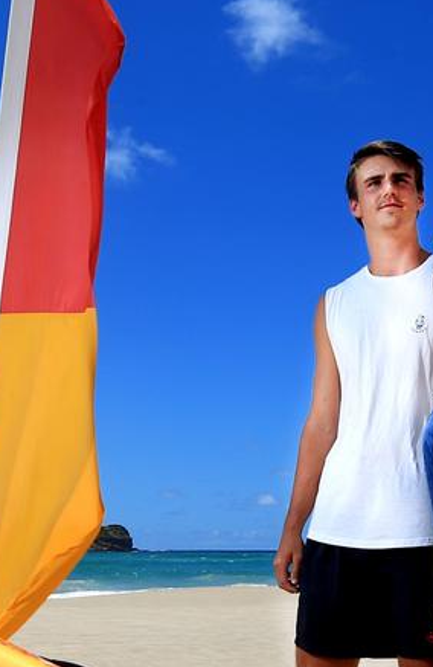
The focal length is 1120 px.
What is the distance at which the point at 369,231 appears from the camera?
2600 millimetres

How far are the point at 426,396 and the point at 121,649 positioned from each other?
224 inches

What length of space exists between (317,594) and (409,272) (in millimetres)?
728

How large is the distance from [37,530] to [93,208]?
76cm

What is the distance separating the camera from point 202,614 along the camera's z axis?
35.0 feet

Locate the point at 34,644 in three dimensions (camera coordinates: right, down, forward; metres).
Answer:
(-1.33, 2.29, 7.96)

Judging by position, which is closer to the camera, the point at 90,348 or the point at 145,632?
the point at 90,348

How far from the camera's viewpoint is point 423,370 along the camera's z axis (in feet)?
7.91

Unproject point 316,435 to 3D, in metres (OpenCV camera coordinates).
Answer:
(0.23, 0.24, 2.62)

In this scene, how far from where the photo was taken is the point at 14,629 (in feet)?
8.59

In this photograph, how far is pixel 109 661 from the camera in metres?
6.91

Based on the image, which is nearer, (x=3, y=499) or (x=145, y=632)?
(x=3, y=499)

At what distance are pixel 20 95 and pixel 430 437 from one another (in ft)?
4.07

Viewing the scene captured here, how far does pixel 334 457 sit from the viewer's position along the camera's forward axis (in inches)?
96.0

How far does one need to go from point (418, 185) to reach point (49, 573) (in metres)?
1.21

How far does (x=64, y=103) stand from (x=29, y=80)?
0.31ft

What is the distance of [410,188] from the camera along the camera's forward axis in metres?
2.56

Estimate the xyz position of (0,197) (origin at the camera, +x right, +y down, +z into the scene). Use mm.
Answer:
(-503, -314, 2611)

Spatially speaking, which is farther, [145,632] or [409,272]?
[145,632]

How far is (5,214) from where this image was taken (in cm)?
261

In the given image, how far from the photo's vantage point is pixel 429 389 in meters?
2.41
